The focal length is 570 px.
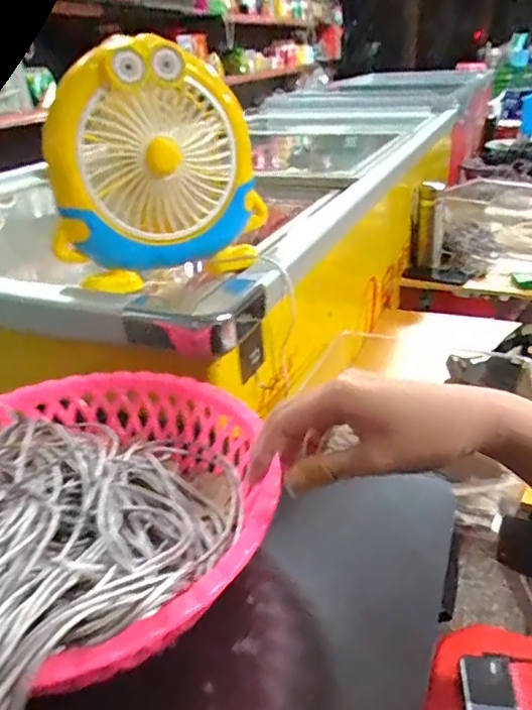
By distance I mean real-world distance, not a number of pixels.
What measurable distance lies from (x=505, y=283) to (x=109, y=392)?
136.7 centimetres

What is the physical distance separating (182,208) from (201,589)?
0.487 meters

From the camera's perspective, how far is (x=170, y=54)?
24.62 inches

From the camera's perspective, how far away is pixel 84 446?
45.3 cm

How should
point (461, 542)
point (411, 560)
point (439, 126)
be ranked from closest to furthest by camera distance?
point (411, 560)
point (461, 542)
point (439, 126)

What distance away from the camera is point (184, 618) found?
0.310 m

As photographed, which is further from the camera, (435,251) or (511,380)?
(435,251)

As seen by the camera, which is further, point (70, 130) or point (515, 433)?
point (70, 130)

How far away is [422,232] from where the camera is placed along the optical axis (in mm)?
1669

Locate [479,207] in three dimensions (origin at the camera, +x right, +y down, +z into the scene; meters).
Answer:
(0.749, -0.519, 1.993)

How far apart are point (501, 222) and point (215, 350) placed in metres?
1.828

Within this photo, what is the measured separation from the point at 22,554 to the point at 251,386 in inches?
15.94

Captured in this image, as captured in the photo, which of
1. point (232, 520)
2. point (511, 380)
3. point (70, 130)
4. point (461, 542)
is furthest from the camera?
point (511, 380)

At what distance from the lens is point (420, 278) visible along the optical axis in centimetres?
162.3

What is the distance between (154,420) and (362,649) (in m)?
0.276

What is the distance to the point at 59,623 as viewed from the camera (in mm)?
287

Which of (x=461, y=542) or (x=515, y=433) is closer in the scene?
(x=515, y=433)

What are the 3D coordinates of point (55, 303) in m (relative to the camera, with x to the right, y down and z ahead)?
(-0.237, -0.058, 0.639)

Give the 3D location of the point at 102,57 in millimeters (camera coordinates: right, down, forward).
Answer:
(-174, -316, 603)

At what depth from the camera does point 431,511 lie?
1.634 feet

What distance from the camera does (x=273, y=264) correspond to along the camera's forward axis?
0.685 meters

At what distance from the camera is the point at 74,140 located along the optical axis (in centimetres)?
61.9

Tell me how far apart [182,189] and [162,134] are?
2.57 inches
